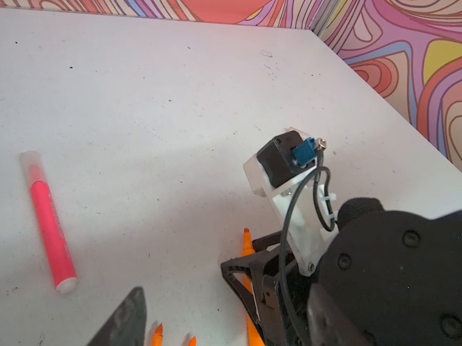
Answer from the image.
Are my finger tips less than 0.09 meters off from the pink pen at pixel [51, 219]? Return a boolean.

False

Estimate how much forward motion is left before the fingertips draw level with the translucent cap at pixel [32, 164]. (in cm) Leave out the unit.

17.7

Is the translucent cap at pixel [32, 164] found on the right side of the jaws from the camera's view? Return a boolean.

False

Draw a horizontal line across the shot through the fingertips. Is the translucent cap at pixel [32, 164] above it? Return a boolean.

True

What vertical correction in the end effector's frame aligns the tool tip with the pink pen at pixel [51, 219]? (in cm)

down 7.8

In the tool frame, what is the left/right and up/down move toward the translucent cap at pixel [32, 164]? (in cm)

left 19.4, down 5.2

